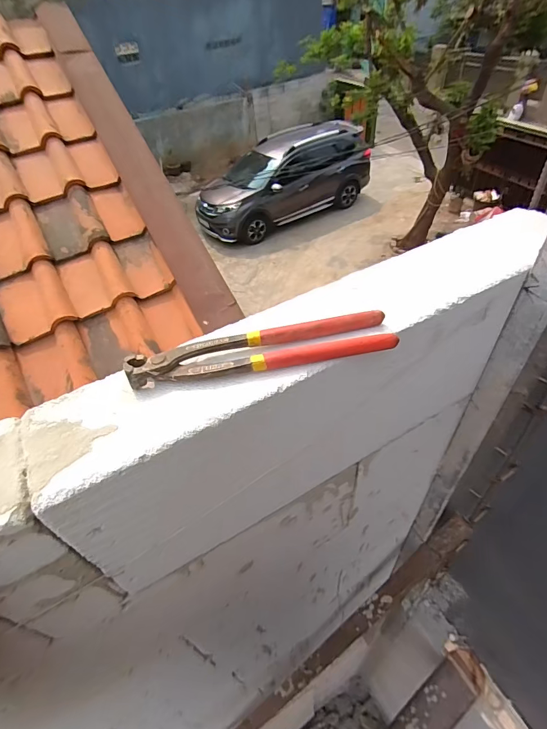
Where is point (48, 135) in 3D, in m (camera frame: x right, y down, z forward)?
(-0.754, -0.765, 1.268)

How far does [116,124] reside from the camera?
132.5 centimetres

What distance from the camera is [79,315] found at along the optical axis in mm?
1098

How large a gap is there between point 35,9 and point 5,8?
97 mm

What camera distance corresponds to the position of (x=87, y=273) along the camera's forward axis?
1.144 meters

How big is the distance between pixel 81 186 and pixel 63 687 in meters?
1.298

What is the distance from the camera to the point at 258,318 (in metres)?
0.363

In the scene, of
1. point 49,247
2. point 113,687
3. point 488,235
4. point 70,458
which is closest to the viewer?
point 70,458

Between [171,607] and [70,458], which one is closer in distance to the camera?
[70,458]

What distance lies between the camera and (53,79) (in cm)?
137.1

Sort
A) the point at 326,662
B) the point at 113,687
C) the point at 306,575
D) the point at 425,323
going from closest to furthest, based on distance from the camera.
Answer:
the point at 425,323 → the point at 113,687 → the point at 306,575 → the point at 326,662

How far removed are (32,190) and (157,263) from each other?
0.436m

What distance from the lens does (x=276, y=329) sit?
32.2 cm

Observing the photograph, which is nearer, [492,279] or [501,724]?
[492,279]

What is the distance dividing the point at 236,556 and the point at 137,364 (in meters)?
0.287

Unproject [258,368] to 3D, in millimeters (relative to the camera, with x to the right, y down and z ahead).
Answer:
(-12, 3, 303)

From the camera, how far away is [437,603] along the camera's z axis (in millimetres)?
1385

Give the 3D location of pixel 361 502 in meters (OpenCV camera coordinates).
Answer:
(0.134, 0.210, 0.575)

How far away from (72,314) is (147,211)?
1.397 ft

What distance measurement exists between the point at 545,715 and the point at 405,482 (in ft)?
3.586

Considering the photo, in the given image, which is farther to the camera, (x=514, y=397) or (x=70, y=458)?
(x=514, y=397)

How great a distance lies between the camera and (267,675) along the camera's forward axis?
3.710 feet

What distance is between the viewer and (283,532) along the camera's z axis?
47.7 cm
